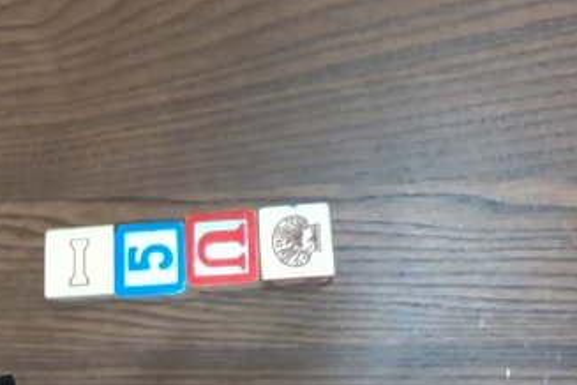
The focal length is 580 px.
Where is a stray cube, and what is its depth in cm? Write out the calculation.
Pixel: (295, 226)
Endpoints: (294, 206), (298, 282)
Apparent size = √((298 - 294)² + (282 - 206)²) = 76 px
Actual size ≈ 3.1 cm
Depth = focal length × actual size / apparent size = 580 × 3.1 / 76 = 23.7 cm
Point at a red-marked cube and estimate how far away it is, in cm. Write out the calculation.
Pixel: (221, 230)
Endpoints: (220, 213), (224, 285)
Apparent size = √((224 - 220)² + (285 - 213)²) = 72 px
Actual size ≈ 3.0 cm
Depth = focal length × actual size / apparent size = 580 × 3.0 / 72 = 24.2 cm
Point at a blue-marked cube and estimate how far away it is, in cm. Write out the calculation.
Pixel: (150, 265)
Endpoints: (150, 223), (150, 295)
Apparent size = 295 - 223 = 72 px
Actual size ≈ 3.0 cm
Depth = focal length × actual size / apparent size = 580 × 3.0 / 72 = 24.2 cm
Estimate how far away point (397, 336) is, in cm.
25.0
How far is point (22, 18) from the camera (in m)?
0.30
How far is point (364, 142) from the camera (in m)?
0.27
